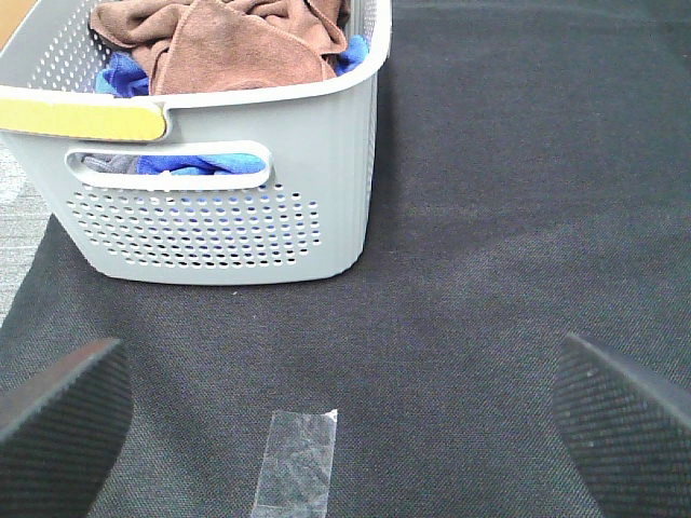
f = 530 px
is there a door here No
